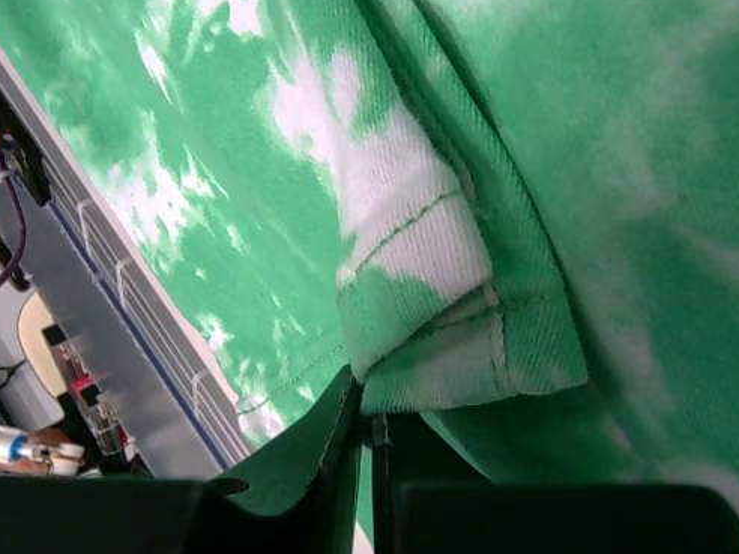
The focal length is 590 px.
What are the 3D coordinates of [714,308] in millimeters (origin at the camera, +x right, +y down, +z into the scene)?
(47, 4, 78)

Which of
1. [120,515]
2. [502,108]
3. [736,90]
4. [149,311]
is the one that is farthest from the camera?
[149,311]

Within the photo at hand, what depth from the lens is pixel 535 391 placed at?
0.094 m

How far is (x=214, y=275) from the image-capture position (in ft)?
0.625

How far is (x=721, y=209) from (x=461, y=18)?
0.046 metres

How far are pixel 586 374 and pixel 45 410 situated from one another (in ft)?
8.534

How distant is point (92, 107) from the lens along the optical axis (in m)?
0.216

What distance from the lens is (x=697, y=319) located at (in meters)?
0.081

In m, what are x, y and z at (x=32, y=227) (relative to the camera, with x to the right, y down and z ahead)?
(-0.340, -0.049, 0.609)

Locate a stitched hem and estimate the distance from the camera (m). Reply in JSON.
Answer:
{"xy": [437, 308], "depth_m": 0.092}

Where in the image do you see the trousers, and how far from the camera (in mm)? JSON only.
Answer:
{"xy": [636, 171], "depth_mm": 79}

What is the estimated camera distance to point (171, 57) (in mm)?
152

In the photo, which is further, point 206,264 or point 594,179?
point 206,264

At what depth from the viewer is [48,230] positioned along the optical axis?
0.540m

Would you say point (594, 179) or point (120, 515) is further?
point (594, 179)

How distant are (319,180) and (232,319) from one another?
80mm

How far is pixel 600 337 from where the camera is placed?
9.4cm

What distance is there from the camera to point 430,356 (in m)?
0.101

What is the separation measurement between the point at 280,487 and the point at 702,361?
0.204 ft
